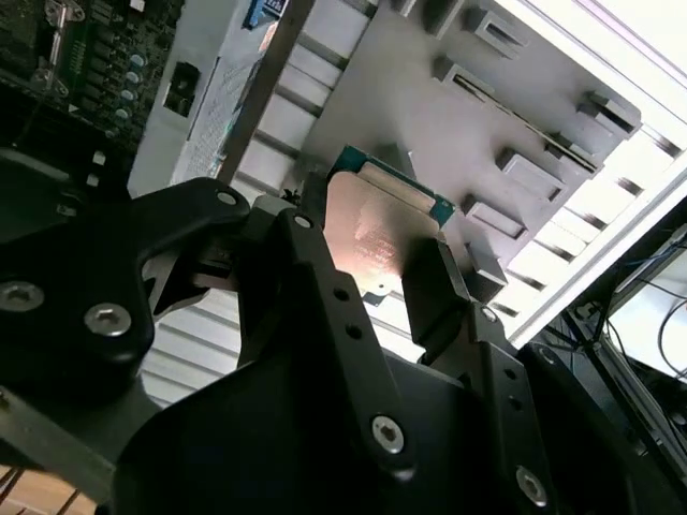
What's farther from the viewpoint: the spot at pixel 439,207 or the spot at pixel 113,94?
spot at pixel 113,94
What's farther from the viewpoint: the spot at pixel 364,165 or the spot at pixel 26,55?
spot at pixel 26,55
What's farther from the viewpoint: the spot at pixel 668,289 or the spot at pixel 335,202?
spot at pixel 668,289
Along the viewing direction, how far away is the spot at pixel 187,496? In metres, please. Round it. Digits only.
0.05
